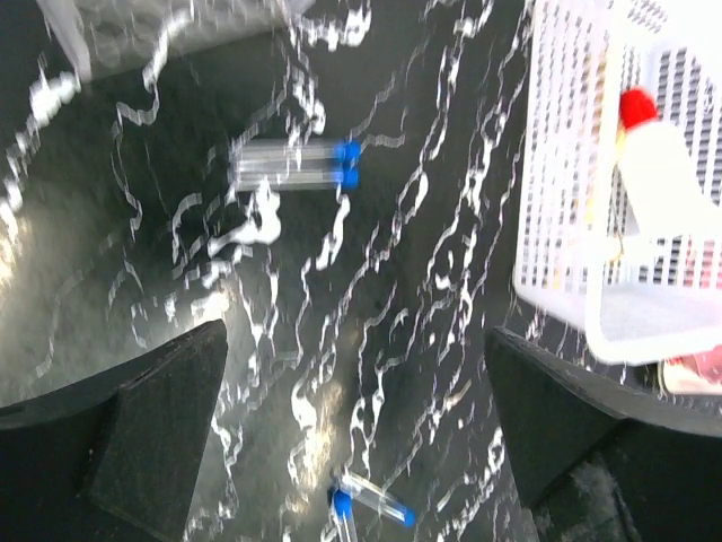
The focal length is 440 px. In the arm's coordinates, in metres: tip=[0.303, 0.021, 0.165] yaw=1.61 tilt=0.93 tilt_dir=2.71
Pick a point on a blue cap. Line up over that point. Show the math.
Blue cap: pixel (342, 499)
Going straight down, the gripper lands at: (235, 289)
Offset right in the image ~ 0.078 m
Offset up in the image ~ -0.162 m
Image right, in the arm's axes = (cos(yaw), sin(yaw)) = (cos(1.61), sin(1.61)) = (-0.039, 0.999)
Image up, in the arm's axes = (-sin(yaw), cos(yaw)) = (-0.999, -0.039)
Move = offset right * image right + offset up * image up = 0.078 * (-0.039, 0.999) + (-0.162) * (-0.999, -0.039) = (0.159, 0.084) m
New position = tip + move = (0.303, 0.021) + (0.159, 0.084) = (0.462, 0.105) m
Length of the move = sqrt(0.159**2 + 0.084**2) = 0.180 m
Lined up before moving (within 0.02 m)? 0.180 >= 0.02, so no
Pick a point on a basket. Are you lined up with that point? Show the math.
Basket: pixel (640, 313)
Going straight down, the gripper lands at: (235, 289)
Offset right in the image ~ 0.388 m
Offset up in the image ~ -0.036 m
Image right, in the arm's axes = (cos(yaw), sin(yaw)) = (cos(1.61), sin(1.61)) = (-0.039, 0.999)
Image up, in the arm's axes = (-sin(yaw), cos(yaw)) = (-0.999, -0.039)
Move = offset right * image right + offset up * image up = 0.388 * (-0.039, 0.999) + (-0.036) * (-0.999, -0.039) = (0.021, 0.389) m
New position = tip + move = (0.303, 0.021) + (0.021, 0.389) = (0.324, 0.410) m
Length of the move = sqrt(0.021**2 + 0.389**2) = 0.390 m
Lined up (within 0.02 m)? 0.390 >= 0.02, so no
